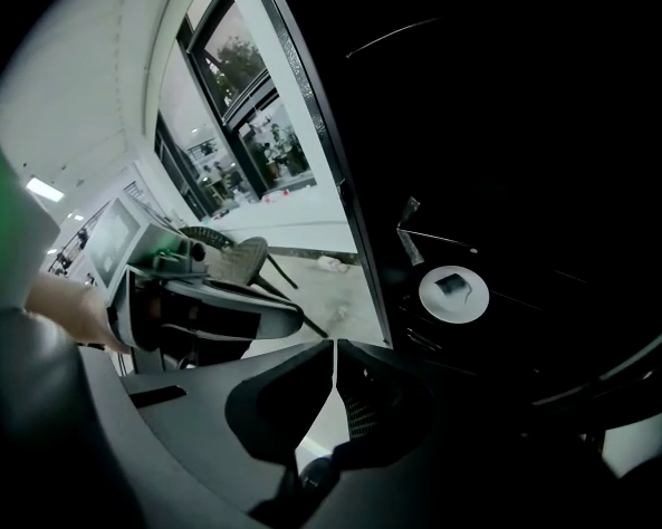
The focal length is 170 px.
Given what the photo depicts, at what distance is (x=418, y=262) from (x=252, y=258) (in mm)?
451

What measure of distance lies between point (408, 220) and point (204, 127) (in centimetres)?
197.1

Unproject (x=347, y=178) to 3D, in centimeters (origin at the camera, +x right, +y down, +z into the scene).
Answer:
(1.8, -9.3, 16.9)

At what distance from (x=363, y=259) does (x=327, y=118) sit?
0.19 meters

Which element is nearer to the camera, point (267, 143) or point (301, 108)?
point (301, 108)

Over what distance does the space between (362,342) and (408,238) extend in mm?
475

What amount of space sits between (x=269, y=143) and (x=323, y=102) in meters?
1.18

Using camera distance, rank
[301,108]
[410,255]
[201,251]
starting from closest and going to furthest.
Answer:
[201,251] → [410,255] → [301,108]

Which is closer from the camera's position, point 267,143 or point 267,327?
point 267,327

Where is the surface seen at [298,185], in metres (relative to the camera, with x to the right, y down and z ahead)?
(-0.211, -0.505, 1.020)

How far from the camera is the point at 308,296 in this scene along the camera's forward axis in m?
0.85

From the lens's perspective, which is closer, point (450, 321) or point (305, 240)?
point (450, 321)

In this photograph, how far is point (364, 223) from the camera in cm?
20.1

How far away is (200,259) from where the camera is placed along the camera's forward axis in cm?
14.3

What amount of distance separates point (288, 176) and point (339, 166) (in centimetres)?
117.7

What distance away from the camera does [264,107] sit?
2.514ft

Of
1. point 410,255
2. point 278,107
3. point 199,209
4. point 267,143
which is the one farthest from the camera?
point 199,209

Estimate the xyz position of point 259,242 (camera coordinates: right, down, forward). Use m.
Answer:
(-0.250, -0.075, 0.568)

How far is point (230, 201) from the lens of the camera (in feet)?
5.77

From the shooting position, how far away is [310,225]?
832mm

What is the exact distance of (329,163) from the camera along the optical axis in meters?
0.17

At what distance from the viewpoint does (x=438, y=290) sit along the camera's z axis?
32.1cm

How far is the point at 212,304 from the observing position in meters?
0.09
